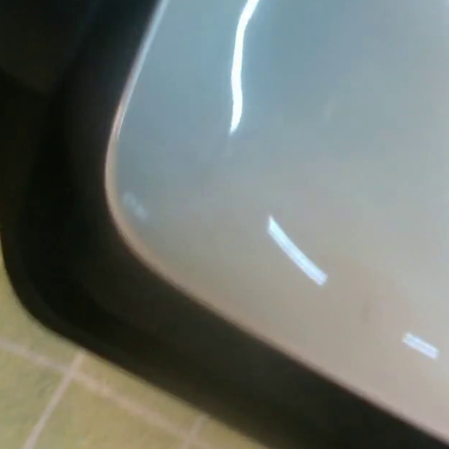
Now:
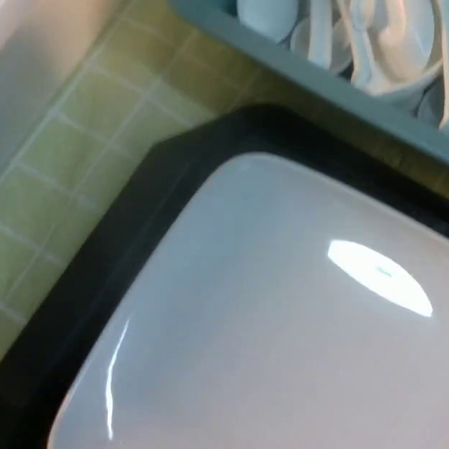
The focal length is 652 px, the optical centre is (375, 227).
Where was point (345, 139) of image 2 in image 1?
out of view
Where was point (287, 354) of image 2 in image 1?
out of view
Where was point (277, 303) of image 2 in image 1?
out of view
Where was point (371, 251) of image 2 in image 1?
out of view
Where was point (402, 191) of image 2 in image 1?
out of view
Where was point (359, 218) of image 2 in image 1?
out of view
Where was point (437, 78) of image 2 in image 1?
out of view
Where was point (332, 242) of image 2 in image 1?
out of view
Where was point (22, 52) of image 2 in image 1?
out of view
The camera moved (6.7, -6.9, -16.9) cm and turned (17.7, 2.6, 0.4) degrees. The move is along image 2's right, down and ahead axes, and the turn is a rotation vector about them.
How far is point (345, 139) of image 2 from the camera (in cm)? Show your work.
In image 1: out of view, so can't triangulate
Depth by eye ≈ 39.9 cm
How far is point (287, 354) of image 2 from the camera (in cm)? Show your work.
In image 1: out of view, so can't triangulate
Depth by eye ≈ 38.3 cm
